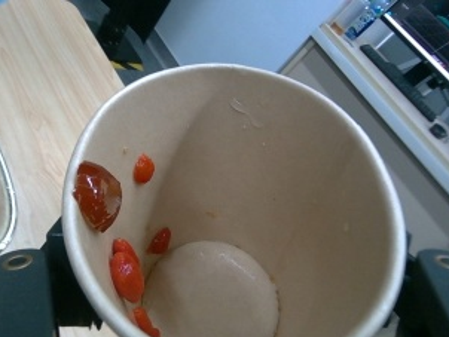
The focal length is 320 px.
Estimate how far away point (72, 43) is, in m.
0.565
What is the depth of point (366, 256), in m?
0.078
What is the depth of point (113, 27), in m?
1.613
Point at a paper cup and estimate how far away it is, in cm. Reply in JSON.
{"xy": [243, 193], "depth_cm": 15.0}
